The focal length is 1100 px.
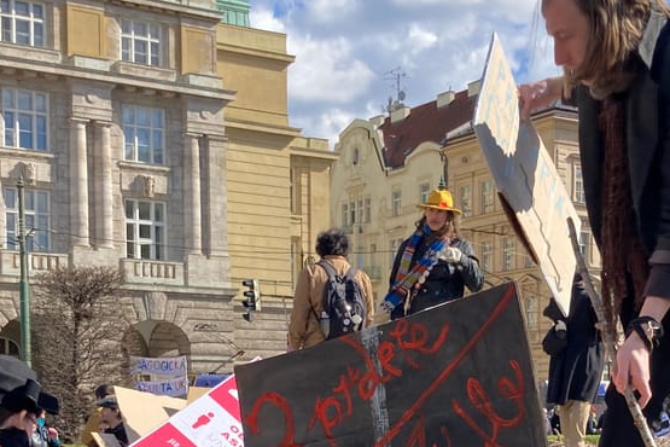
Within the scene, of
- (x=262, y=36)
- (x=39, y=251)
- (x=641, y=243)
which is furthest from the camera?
(x=262, y=36)

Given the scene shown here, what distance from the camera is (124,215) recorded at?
136ft

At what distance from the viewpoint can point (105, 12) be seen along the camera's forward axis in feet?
135

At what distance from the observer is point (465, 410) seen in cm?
250

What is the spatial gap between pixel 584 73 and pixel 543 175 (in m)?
0.31

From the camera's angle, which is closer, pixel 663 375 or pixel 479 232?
pixel 663 375

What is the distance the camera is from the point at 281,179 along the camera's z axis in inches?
1874

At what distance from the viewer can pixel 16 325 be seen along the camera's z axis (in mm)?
39908

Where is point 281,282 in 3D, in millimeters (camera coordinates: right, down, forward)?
(-2226, 2461, 46349)

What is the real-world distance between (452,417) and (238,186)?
44.0 m

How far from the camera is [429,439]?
257cm

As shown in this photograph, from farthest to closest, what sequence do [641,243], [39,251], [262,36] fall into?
[262,36] → [39,251] → [641,243]

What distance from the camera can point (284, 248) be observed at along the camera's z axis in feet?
153

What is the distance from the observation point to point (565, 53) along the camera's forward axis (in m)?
2.56

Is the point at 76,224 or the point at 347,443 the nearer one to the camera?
the point at 347,443

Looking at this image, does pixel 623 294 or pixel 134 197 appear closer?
pixel 623 294

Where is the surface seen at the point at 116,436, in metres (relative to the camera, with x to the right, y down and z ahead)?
(-2.38, 2.32, 12.09)

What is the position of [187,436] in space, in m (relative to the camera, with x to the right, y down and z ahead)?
(-0.52, 0.76, 3.94)

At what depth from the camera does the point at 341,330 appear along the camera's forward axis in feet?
26.2

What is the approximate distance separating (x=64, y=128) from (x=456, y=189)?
2320 cm

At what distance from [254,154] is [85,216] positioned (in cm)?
939

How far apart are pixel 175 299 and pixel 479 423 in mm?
39549

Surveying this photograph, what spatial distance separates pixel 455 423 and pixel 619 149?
778mm
